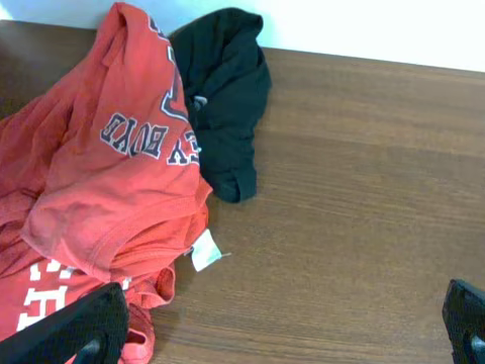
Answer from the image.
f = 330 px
Between the small white label near [207, 253] and the black garment near [218, 52], the one more in the foreground is the small white label.
The small white label near [207, 253] measures 2.9 cm across.
